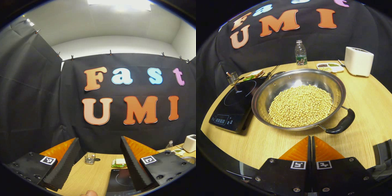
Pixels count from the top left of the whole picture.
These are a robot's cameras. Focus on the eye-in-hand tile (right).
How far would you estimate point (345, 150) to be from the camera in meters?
0.125

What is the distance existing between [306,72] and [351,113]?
0.228m

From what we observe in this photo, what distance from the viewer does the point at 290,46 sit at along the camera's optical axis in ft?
2.085

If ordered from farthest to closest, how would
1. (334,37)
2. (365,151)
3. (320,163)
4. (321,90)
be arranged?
(334,37), (321,90), (365,151), (320,163)

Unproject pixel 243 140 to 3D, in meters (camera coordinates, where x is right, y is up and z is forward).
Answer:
(-0.154, -0.134, 0.191)

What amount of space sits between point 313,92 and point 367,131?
207 millimetres

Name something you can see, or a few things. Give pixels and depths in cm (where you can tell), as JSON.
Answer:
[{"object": "divided dish", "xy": [330, 67], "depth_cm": 44.6}, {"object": "water bottle", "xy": [300, 53]}, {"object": "white toaster", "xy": [358, 61], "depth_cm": 28.9}, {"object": "small glass holder", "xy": [232, 78]}, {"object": "pot", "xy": [299, 99], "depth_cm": 26.6}, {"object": "cooktop", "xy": [234, 102], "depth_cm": 29.3}]

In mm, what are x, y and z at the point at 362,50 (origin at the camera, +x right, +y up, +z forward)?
(339, 293, 286)

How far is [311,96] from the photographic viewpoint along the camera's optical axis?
0.264 metres

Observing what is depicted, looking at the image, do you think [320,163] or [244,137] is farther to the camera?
[244,137]

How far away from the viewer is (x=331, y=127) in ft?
0.602

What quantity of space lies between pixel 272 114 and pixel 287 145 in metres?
0.108

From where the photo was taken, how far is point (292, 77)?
1.044 feet

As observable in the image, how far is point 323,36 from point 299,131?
30.66 inches

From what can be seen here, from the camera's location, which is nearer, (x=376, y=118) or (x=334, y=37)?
(x=376, y=118)

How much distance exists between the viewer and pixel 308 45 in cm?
61.3

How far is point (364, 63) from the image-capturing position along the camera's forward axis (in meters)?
0.278

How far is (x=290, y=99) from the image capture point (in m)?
0.274
